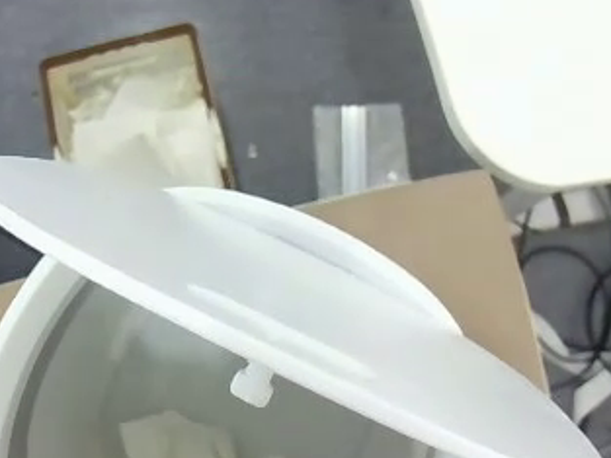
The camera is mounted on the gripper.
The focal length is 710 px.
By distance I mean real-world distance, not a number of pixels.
[INFO] direct distance point (x=55, y=104)–point (x=369, y=45): 1.9 ft
[INFO] direct distance point (x=371, y=24)–point (x=260, y=108): 0.9 ft
[INFO] direct distance point (x=381, y=8)–point (x=219, y=158): 1.6 ft
[INFO] foreground pick, point (x=219, y=158) vs point (x=381, y=8): point (x=219, y=158)
[INFO] point (x=55, y=104)/point (x=260, y=108) closer to camera: point (x=55, y=104)
[INFO] camera depth of point (x=371, y=24): 4.2 ft
